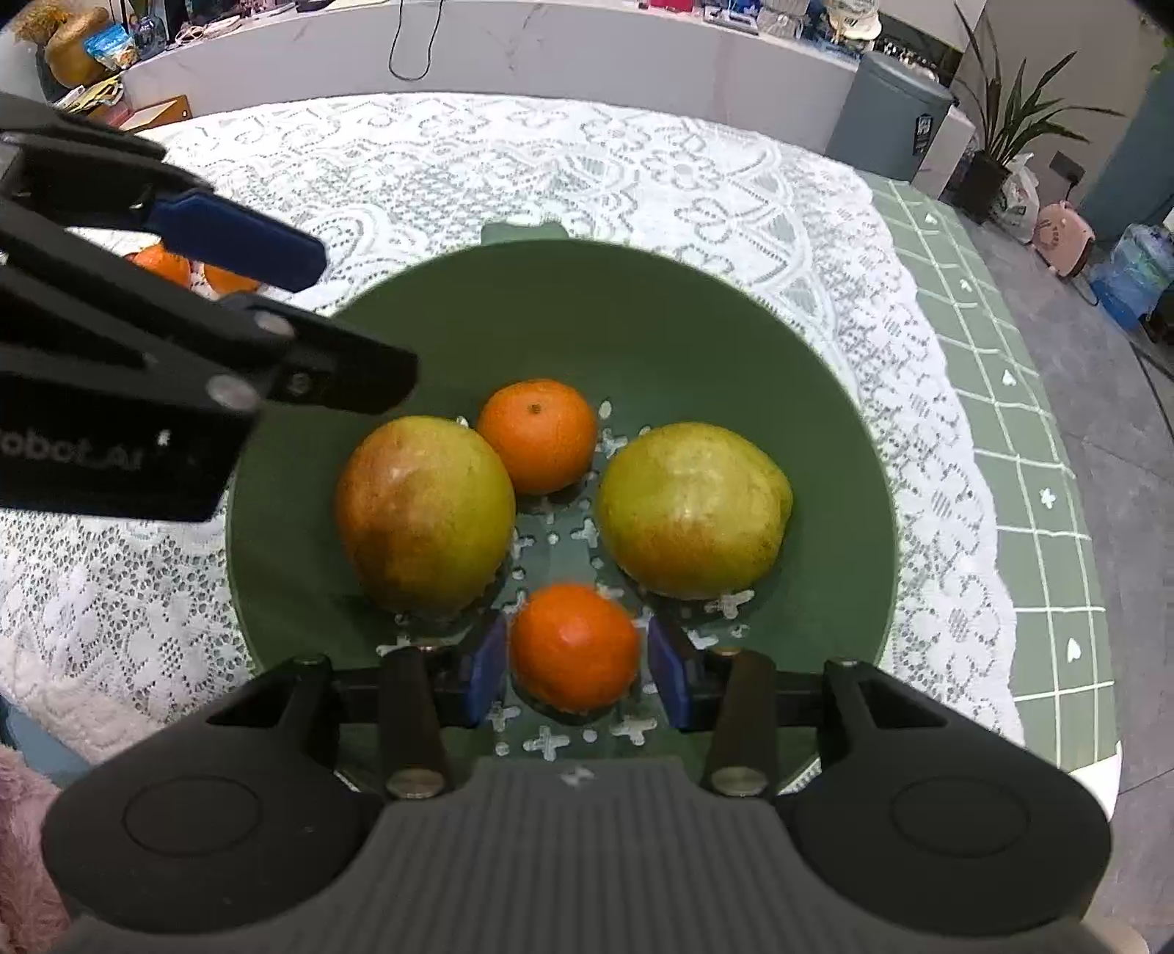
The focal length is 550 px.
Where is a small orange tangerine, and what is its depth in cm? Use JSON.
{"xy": [574, 648], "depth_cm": 13.8}
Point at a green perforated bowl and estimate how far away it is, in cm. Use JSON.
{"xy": [661, 309], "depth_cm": 20.0}
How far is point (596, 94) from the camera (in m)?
1.22
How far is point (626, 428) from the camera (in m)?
0.24
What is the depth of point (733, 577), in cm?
17.4
